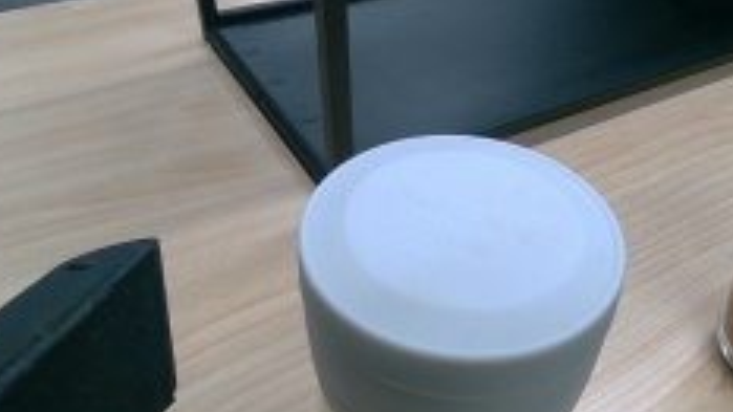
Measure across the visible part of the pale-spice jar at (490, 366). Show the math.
Physical size ≈ 5.6 cm
Endpoints: (316, 366), (593, 366)
Apparent size = 593 − 316 = 277 px
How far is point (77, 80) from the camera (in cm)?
46.3
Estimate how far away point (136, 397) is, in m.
0.084
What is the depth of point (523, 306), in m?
0.127
